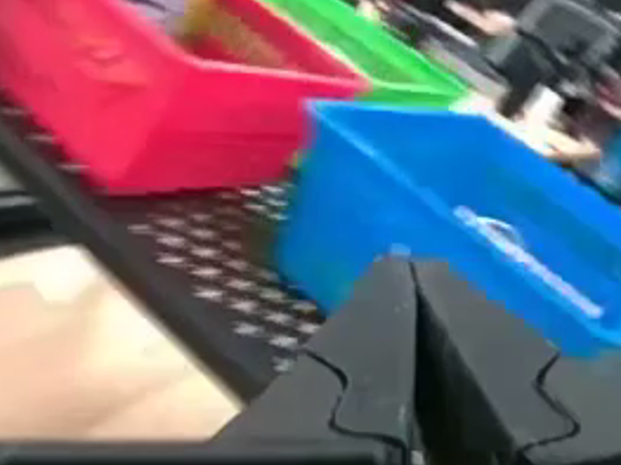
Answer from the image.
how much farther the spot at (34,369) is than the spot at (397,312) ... 0.28 meters
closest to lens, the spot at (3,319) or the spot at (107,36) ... The spot at (107,36)
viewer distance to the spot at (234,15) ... 0.32 meters
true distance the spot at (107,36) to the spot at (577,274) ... 0.22 meters
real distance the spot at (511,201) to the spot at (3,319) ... 0.25 meters
